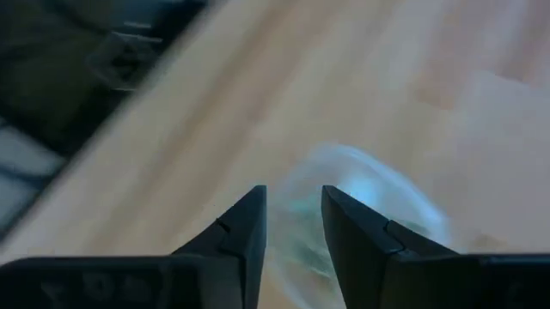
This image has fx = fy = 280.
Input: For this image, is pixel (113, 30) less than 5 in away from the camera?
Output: no
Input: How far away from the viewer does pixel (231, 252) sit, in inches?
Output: 2.4 in
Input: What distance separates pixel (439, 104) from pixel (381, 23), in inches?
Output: 4.0 in
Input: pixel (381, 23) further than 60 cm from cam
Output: no
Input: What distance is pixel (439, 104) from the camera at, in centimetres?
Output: 22.3 cm
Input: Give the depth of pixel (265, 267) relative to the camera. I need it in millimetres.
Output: 196 mm
